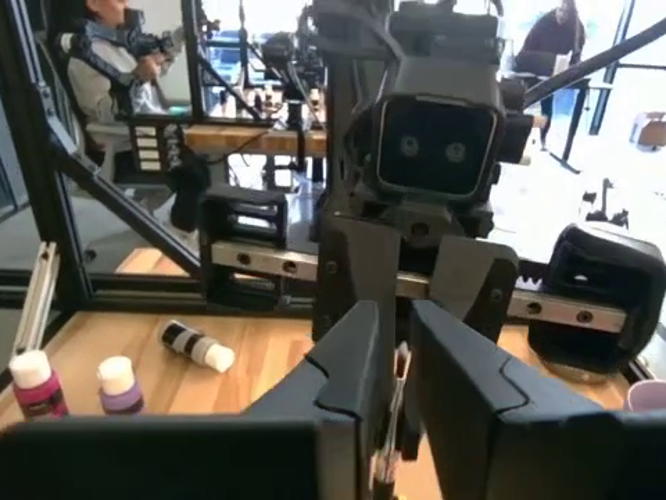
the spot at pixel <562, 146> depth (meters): 4.210
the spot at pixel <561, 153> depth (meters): 4.237
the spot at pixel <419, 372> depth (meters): 0.093
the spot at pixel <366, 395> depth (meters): 0.069
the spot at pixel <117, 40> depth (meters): 1.634
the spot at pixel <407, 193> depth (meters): 0.184
